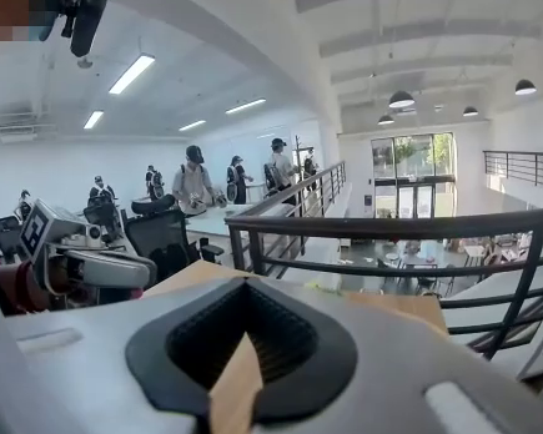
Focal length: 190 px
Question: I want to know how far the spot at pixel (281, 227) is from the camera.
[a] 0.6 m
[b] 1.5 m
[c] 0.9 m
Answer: [c]

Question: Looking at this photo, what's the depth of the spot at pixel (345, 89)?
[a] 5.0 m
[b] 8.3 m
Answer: [a]

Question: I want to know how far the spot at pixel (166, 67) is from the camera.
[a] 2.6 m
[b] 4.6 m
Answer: [a]

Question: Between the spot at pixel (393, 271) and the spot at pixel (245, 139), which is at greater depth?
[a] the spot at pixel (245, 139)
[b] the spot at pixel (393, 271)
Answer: [a]

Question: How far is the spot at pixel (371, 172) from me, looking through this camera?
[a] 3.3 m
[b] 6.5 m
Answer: [b]

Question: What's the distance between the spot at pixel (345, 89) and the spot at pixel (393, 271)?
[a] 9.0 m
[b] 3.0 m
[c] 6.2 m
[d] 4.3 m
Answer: [c]

